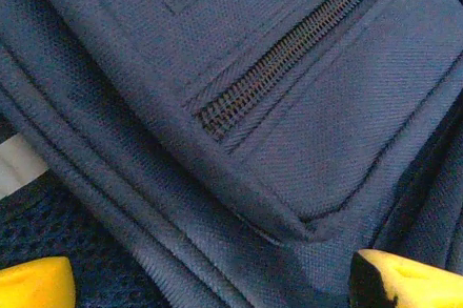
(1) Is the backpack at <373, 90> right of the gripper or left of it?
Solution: For the backpack at <373, 90>, it's right.
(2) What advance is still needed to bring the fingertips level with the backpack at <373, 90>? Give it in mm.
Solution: The backpack at <373, 90> is 43 mm ahead.
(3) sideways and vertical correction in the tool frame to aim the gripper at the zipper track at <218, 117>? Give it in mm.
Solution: Shift 1 mm to the right and 32 mm up.
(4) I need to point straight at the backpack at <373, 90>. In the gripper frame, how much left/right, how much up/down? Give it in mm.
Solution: In the tool frame, pointing the fingers straight at the backpack at <373, 90> calls for a shift of 46 mm to the right and 28 mm up.
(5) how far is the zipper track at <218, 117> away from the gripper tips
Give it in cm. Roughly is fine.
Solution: Around 4 cm, I'd say.
